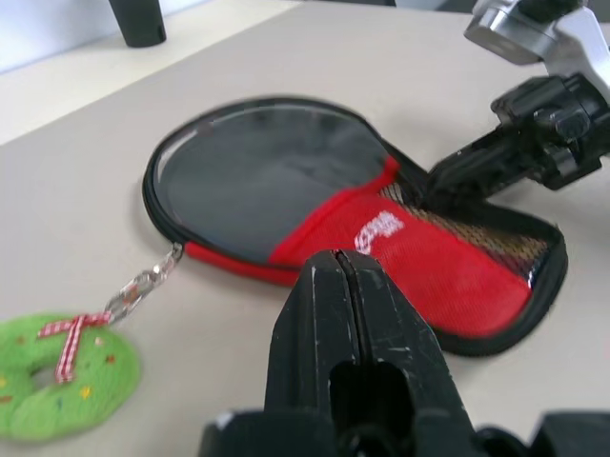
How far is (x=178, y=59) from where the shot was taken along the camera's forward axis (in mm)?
513

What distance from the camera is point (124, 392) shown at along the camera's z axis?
17.2cm

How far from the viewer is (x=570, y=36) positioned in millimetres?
176

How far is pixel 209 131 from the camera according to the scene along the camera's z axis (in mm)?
315

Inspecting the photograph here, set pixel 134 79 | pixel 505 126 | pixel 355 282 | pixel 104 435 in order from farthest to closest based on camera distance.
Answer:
pixel 134 79 > pixel 505 126 > pixel 104 435 > pixel 355 282

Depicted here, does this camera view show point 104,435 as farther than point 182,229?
No

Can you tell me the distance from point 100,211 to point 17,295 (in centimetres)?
7.9

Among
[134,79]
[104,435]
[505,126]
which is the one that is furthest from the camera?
[134,79]

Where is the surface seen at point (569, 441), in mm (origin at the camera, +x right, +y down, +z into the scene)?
(35, 28, 50)

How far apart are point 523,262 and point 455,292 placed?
0.155ft

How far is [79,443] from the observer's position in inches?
6.27

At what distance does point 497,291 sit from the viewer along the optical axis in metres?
0.188

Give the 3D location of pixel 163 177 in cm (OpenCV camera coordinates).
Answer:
(-10.5, -4.0, 27.9)

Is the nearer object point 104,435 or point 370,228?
point 104,435

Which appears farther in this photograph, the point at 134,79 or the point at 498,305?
the point at 134,79

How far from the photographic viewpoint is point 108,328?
193 millimetres

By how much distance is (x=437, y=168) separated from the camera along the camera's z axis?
241 millimetres

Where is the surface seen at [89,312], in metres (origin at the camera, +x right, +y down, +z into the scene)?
(-0.120, 0.046, 0.208)

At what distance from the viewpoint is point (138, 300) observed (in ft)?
0.702

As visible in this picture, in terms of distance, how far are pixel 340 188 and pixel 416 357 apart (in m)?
0.211

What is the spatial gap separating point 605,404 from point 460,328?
0.230 ft

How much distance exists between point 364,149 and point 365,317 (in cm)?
23.9

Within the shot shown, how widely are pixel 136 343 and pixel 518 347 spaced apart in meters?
0.194
